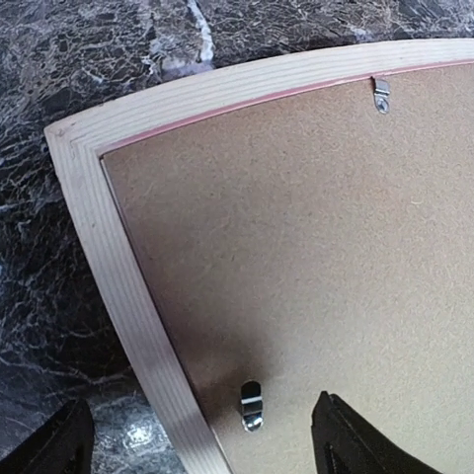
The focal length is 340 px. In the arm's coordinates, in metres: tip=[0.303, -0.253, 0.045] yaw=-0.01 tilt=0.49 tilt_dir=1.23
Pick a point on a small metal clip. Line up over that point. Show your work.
Small metal clip: pixel (380, 86)
Going straight down, the gripper lands at: (194, 394)
Offset right in the picture ≈ 0.086 m
Offset up in the picture ≈ 0.122 m
Picture right, in the arm's axes = (cos(yaw), sin(yaw)) = (cos(-0.01), sin(-0.01)) = (1.000, -0.010)
Picture up, in the arm's axes = (-sin(yaw), cos(yaw)) = (0.010, 1.000)
Move = offset right × picture right + offset up × picture up = 0.086 × (1.000, -0.010) + 0.122 × (0.010, 1.000) = (0.087, 0.121) m
Target = tip + move = (0.303, -0.253) + (0.087, 0.121) = (0.390, -0.132) m
Distance to move = √(0.087² + 0.121²) = 0.149 m
Lined up before moving (within 0.02 m)? 0.149 ≥ 0.02, so no
